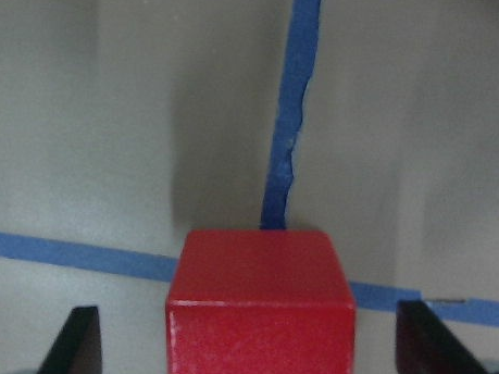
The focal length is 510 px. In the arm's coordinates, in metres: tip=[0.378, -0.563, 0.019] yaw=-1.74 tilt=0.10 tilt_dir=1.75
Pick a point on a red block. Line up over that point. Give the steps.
Red block: pixel (262, 304)
Spot straight below the gripper: (244, 315)
Error right in the image ≈ 0.005 m
Error up in the image ≈ 0.017 m
Image right, in the arm's axes = (cos(yaw), sin(yaw)) = (cos(-1.74), sin(-1.74)) = (-0.168, -0.986)
Image up, in the arm's axes = (-sin(yaw), cos(yaw)) = (0.986, -0.168)
Move = error right * image right + error up * image up = 0.005 * (-0.168, -0.986) + 0.017 * (0.986, -0.168) = (0.016, -0.008) m
Goal = tip + move = (0.378, -0.563) + (0.016, -0.008) = (0.394, -0.571) m
Length of the move = sqrt(0.016^2 + (-0.008)^2) = 0.018 m
Lined up before moving (within 0.02 m)? 0.018 < 0.02, so yes
